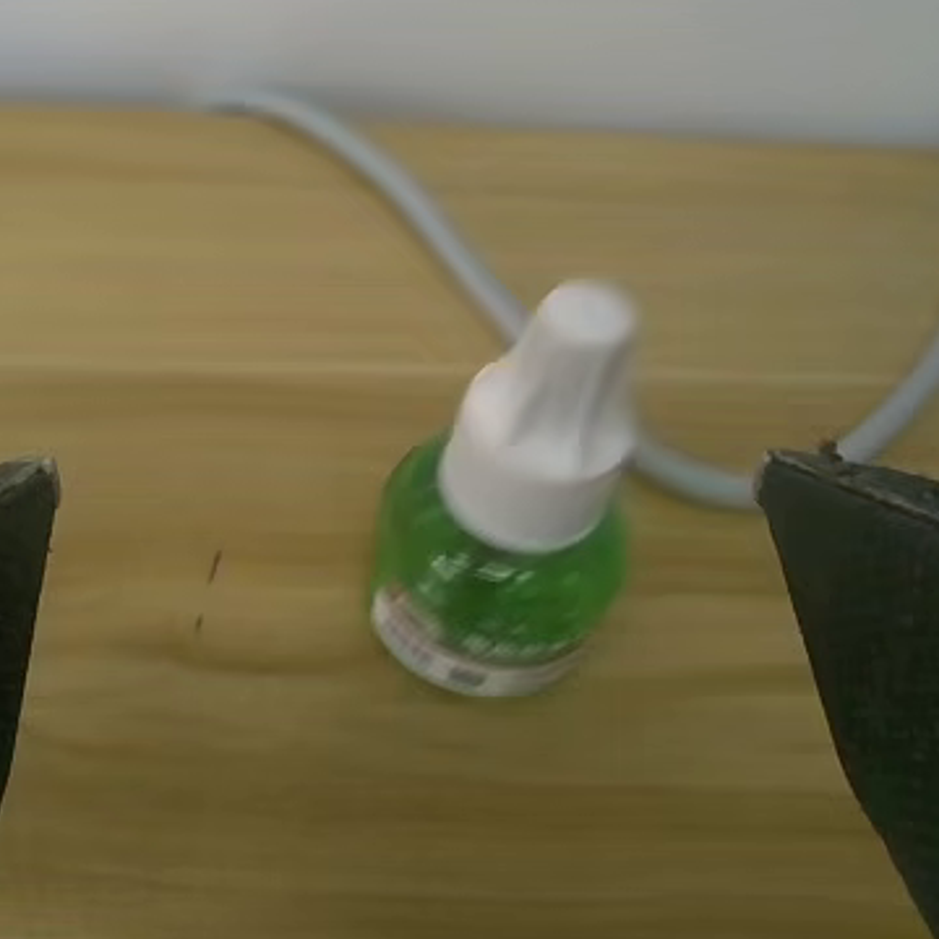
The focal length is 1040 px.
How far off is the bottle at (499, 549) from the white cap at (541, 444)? roughly 0.022 meters
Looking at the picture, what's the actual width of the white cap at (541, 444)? Around 0.023 meters, I'd say.
